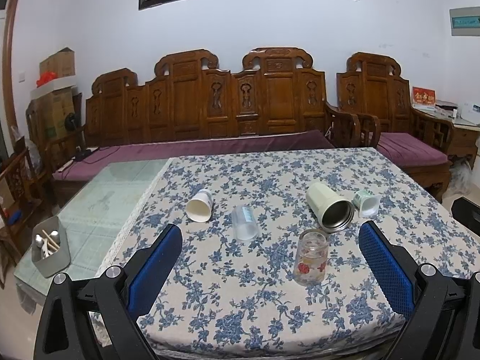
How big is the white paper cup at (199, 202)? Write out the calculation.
True size: about 9.1 cm
Edge pixels: (196, 221), (202, 188)
Size in the image = sqrt((202 - 196)^2 + (221 - 188)^2) = 34 px
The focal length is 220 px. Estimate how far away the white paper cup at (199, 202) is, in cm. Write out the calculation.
Distance from the camera = focal length * true size / size in the image = 220 * 9.1 / 34 = 58.9 cm
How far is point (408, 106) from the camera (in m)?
1.605
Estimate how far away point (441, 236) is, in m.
0.435
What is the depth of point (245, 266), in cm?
42.5
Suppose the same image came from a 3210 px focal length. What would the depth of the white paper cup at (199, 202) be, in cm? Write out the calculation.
Distance from the camera = focal length * true size / size in the image = 3210 * 9.1 / 34 = 859.1 cm
